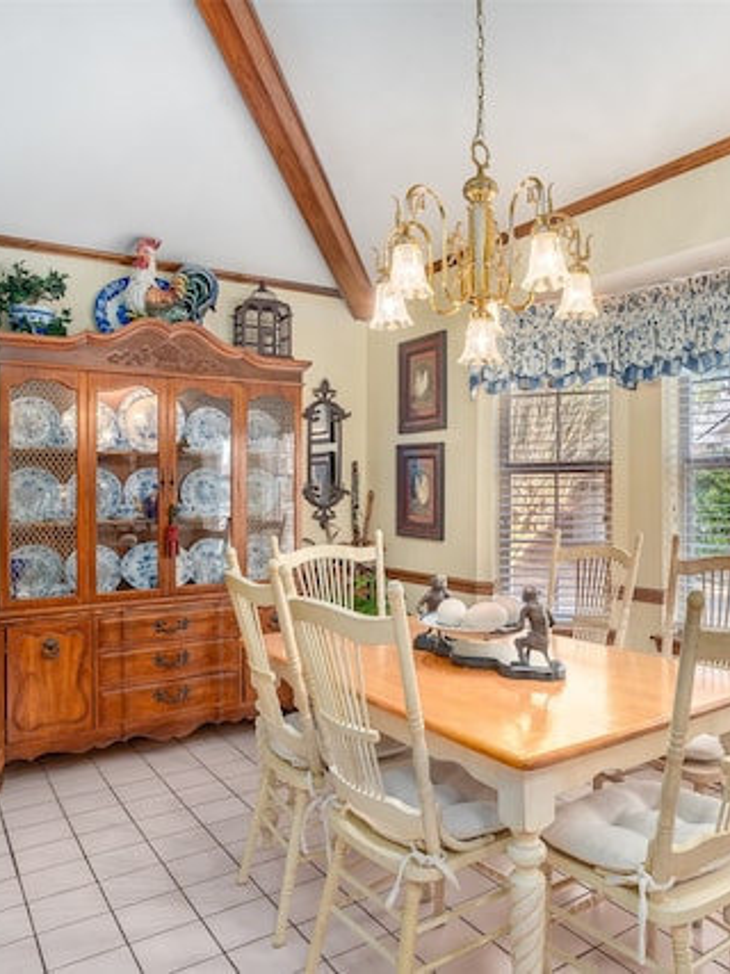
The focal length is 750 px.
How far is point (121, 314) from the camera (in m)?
3.771
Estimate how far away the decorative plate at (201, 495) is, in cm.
388.9
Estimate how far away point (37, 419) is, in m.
3.445
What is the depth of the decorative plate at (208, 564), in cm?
389.3
